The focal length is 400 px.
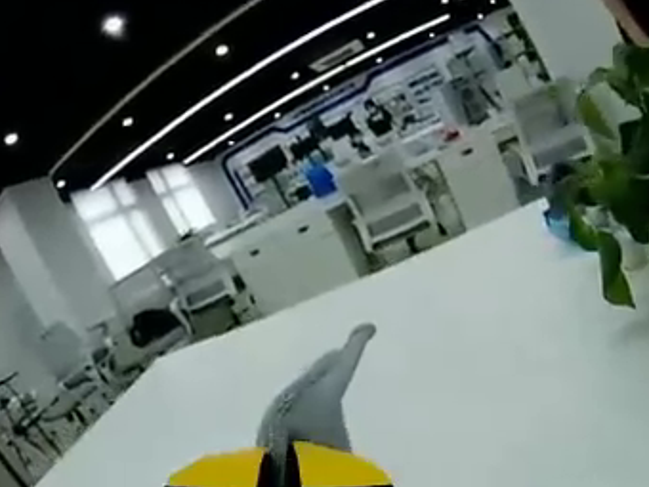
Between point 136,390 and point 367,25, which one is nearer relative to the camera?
point 136,390

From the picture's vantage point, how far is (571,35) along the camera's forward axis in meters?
2.29

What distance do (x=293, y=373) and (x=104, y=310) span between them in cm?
432.2

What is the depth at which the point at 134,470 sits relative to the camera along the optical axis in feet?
1.85

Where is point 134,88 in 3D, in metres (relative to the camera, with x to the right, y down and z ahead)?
(-1.920, -1.656, 3.687)

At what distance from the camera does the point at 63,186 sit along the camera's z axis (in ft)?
15.69

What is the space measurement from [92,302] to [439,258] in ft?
14.29

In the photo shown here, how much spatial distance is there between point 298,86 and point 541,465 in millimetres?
5667

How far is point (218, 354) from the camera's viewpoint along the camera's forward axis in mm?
967

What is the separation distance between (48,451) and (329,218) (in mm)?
2779

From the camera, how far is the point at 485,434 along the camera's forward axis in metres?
0.35

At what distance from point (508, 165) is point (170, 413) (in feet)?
7.90

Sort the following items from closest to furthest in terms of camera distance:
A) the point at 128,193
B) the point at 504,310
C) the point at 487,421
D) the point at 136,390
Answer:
the point at 487,421
the point at 504,310
the point at 136,390
the point at 128,193

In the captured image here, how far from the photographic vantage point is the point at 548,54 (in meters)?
2.80

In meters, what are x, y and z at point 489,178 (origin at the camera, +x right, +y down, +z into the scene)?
(1.062, -0.418, 2.427)

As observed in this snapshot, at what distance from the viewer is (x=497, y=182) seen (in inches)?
95.36

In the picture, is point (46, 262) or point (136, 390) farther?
point (46, 262)

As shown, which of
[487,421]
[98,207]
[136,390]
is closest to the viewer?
[487,421]

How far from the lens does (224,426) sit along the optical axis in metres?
0.60

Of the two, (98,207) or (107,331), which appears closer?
(107,331)

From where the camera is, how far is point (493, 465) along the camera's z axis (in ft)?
1.02

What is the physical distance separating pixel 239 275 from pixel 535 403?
278.2 cm

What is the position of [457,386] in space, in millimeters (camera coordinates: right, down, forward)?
(164, 168, 451)
